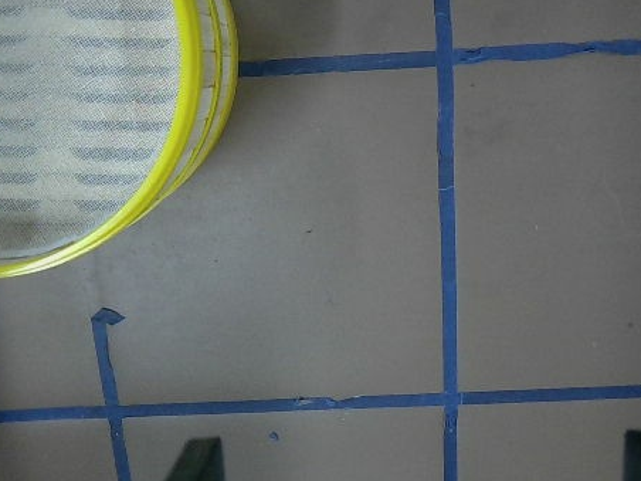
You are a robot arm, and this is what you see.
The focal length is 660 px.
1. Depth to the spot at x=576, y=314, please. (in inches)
approx. 17.6 in
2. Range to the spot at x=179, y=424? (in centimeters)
approx. 50.0 cm
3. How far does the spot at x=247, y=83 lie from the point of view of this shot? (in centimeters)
approx. 42.3 cm
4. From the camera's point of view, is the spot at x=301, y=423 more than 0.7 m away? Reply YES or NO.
NO
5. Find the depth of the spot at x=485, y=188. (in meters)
approx. 0.428 m
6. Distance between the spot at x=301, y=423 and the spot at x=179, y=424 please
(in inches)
approx. 3.5 in
